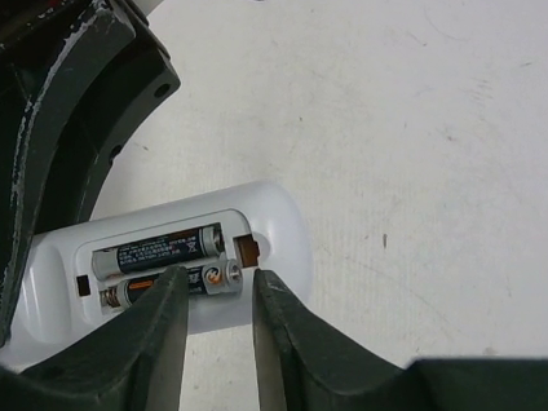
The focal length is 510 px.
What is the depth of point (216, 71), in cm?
42.3
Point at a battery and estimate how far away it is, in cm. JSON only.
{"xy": [195, 243], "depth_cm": 15.7}
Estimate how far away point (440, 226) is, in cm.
43.7
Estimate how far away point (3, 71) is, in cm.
15.7
